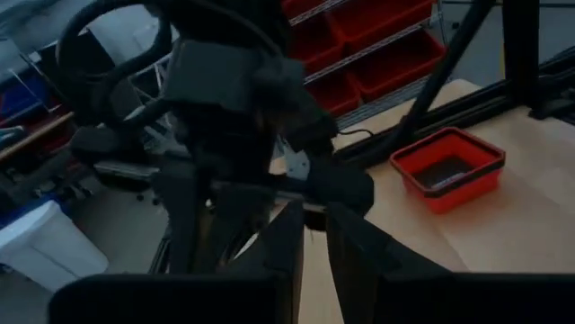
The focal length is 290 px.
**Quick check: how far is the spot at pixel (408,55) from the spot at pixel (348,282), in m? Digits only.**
2.109

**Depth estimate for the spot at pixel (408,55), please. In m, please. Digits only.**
1.897

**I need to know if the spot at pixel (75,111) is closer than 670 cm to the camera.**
yes

